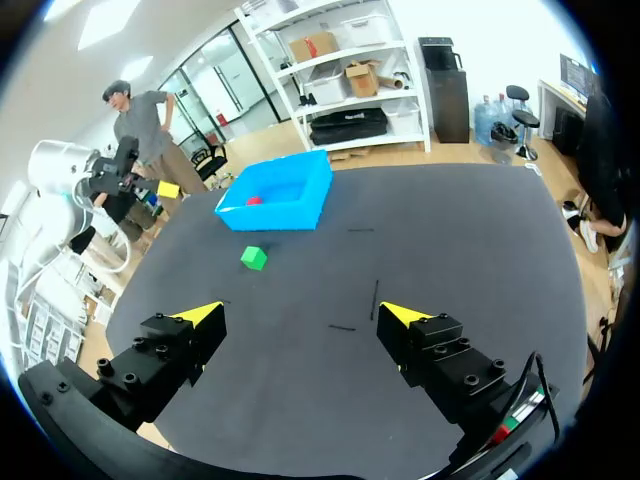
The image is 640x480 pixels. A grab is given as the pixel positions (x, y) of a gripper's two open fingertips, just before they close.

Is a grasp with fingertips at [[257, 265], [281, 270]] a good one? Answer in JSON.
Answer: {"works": false, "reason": "finger_hits_object"}

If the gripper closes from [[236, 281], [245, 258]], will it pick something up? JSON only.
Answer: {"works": false, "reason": "slips"}

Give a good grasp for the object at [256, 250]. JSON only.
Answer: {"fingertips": [[243, 274], [261, 245]]}

